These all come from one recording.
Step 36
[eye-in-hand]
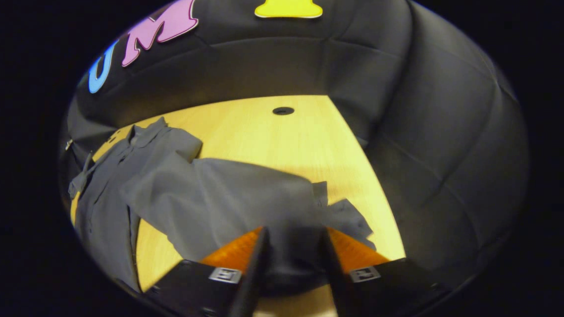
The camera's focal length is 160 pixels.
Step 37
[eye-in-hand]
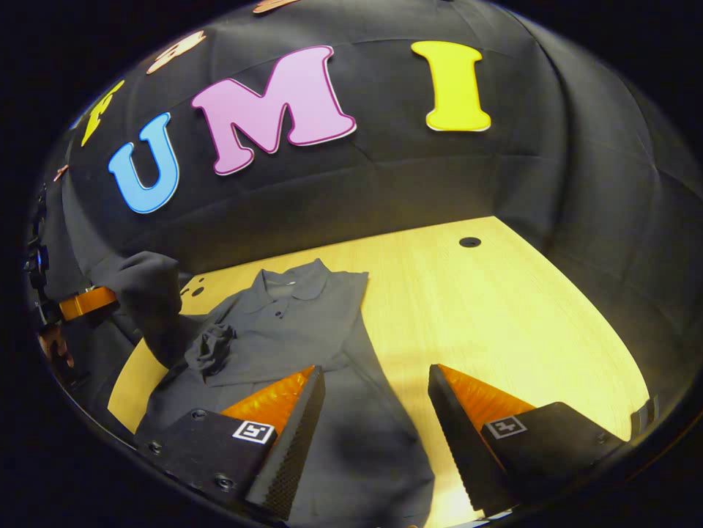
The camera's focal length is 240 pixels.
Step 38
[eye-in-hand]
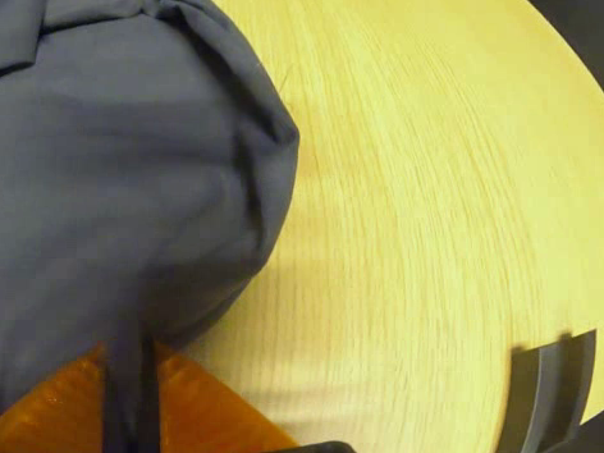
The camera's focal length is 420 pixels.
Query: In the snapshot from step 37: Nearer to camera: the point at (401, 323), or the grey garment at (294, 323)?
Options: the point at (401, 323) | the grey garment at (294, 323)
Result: the point at (401, 323)
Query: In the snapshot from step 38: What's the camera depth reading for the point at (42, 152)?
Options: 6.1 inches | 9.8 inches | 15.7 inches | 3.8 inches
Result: 6.1 inches
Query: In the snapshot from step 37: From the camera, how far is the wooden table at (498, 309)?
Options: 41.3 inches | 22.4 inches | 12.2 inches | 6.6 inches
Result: 12.2 inches
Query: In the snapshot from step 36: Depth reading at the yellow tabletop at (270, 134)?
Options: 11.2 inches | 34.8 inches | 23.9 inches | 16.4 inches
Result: 11.2 inches
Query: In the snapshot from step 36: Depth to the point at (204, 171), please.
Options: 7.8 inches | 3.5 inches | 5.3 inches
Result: 7.8 inches
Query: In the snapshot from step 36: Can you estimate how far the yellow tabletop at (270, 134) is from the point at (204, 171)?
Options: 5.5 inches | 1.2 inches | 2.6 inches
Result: 5.5 inches
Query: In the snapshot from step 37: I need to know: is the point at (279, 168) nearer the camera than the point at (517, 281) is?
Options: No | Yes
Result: No
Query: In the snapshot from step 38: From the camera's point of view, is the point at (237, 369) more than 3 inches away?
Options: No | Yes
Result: Yes
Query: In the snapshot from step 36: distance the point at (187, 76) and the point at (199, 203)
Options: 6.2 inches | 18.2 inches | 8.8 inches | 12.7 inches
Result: 18.2 inches
